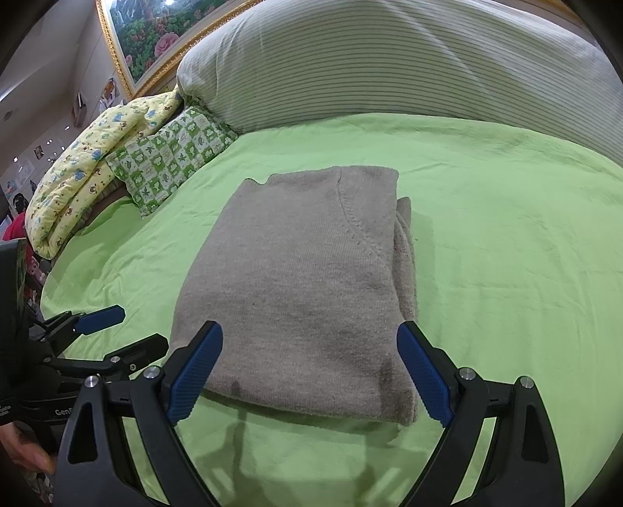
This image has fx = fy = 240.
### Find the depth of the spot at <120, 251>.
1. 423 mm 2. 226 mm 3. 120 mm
1

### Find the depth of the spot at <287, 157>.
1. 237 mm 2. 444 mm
2

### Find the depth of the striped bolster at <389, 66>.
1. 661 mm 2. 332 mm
2

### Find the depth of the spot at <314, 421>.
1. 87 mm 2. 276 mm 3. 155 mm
3

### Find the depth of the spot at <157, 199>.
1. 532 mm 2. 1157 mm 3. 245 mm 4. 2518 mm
1

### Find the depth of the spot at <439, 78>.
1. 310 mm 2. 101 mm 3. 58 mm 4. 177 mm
1

